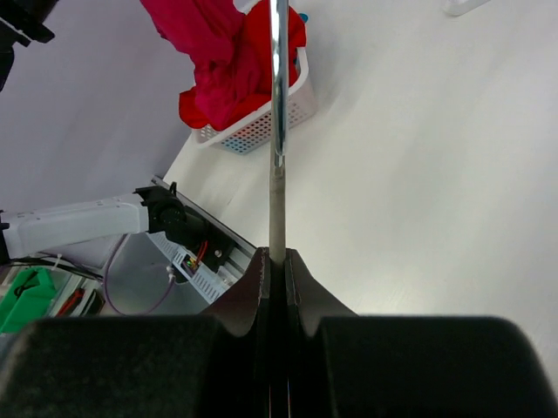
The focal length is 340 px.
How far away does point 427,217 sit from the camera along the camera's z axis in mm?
448

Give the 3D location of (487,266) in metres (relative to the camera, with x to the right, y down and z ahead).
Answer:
(0.235, 0.061, 0.387)

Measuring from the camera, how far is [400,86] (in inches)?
21.73

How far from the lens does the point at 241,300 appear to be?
0.302 ft

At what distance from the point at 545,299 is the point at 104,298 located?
0.866 metres

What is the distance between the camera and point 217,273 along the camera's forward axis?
24.99 inches

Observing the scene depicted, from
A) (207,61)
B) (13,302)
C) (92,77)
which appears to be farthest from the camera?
(13,302)

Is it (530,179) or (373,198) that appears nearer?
(530,179)

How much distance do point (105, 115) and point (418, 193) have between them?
2.314ft

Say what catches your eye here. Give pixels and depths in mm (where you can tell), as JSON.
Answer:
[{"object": "hanger", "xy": [277, 200]}, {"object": "t-shirt", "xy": [196, 35], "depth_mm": 502}]

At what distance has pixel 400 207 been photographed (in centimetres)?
47.5

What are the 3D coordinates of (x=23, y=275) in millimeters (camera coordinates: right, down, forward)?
(-792, 193, 1034)

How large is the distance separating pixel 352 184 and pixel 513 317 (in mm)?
273

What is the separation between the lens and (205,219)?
694mm

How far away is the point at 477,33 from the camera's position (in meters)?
0.507

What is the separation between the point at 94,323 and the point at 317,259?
496mm

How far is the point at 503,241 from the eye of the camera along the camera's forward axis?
38.7 centimetres

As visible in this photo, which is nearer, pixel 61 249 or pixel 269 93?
pixel 269 93
